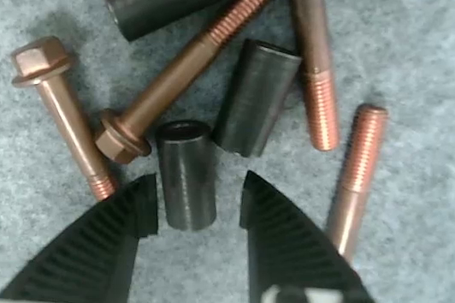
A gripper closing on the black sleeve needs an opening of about 1.9cm.
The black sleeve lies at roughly 12.4cm from the camera.
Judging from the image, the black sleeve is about 3.8cm long.
